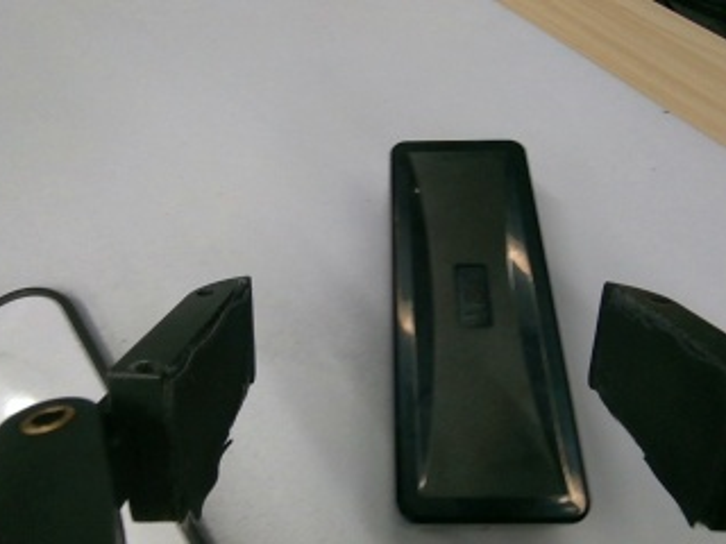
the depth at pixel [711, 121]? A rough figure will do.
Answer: 24 centimeters
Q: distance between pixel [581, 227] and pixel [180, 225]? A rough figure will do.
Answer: 16 centimeters
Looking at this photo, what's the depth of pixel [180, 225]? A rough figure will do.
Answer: 20 centimeters
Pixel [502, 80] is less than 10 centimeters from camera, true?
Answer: no
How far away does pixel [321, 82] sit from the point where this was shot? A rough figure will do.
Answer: 24 centimeters
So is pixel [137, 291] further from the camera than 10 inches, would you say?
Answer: no
